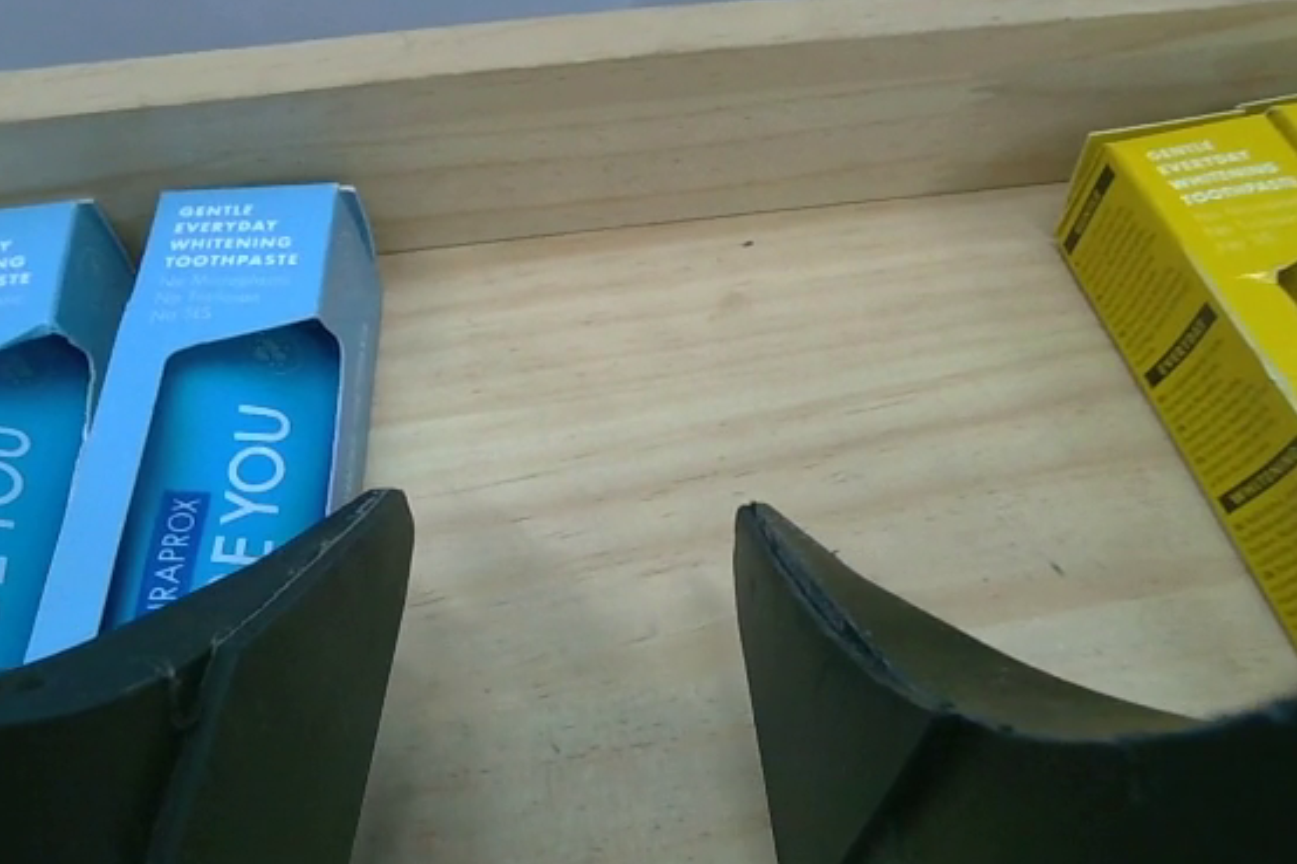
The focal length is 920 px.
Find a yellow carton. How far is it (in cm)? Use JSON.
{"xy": [1195, 228], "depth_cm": 17.7}
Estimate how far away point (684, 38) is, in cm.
18.0
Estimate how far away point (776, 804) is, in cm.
11.6
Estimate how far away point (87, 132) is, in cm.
17.4
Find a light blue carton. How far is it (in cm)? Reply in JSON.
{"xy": [232, 427], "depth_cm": 16.2}
